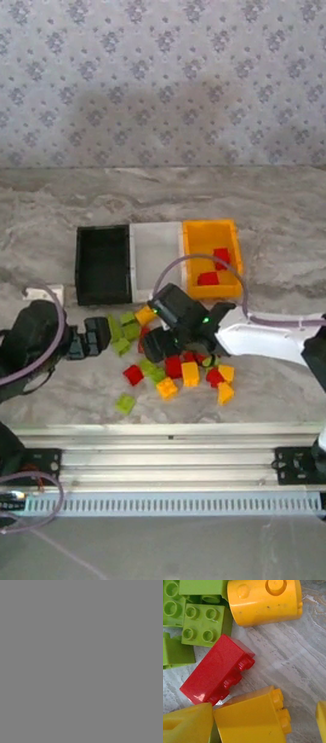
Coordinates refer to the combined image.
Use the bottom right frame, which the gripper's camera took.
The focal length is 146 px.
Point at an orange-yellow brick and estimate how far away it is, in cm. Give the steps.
Position in the image: (249, 713)
Opposite edges: (219, 732), (288, 711)
Apparent size = √((288 - 219)² + (732 - 711)²) = 72 px
Physical size ≈ 4.6 cm
Distance = focal length × physical size / apparent size = 146 × 4.6 / 72 = 9.3 cm
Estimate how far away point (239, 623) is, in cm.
10.6
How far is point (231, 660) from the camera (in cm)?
9.1
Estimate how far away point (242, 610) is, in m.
0.096
